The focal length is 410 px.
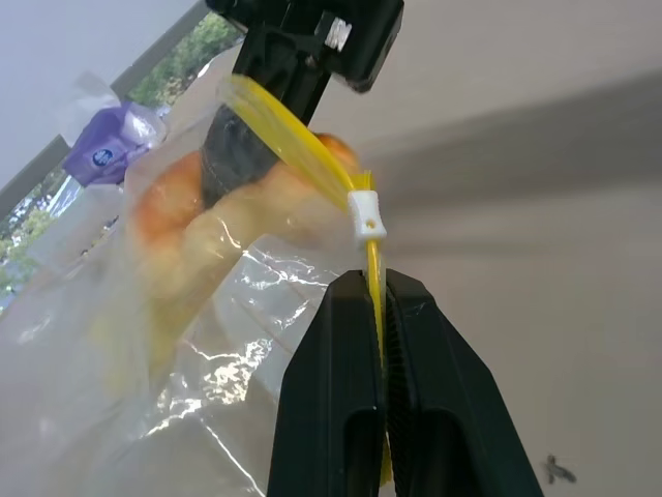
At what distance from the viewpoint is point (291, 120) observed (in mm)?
110

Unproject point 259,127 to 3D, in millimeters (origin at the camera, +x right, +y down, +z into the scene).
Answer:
(-21, -37, 121)

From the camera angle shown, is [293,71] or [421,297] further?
[293,71]

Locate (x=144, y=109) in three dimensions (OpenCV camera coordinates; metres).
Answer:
(-0.220, -0.169, 0.482)

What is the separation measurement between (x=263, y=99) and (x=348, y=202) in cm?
4.3

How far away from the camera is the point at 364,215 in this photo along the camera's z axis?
9.2cm

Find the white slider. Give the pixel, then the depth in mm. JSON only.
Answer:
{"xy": [364, 215], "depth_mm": 92}

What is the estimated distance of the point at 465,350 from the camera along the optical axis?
0.224 ft

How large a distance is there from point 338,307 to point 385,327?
1.1 centimetres

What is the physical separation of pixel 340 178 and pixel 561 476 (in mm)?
90

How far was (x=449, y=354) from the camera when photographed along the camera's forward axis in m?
0.067

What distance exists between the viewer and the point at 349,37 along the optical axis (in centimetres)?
12.7

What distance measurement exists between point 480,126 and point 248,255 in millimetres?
129

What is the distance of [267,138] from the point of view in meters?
0.119

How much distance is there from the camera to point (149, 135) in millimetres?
482

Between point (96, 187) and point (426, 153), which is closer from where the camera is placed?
point (426, 153)

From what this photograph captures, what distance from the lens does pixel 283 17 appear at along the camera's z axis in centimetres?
13.2

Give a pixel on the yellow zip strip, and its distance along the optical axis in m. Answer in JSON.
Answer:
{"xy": [310, 145], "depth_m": 0.104}

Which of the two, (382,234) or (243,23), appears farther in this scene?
(243,23)
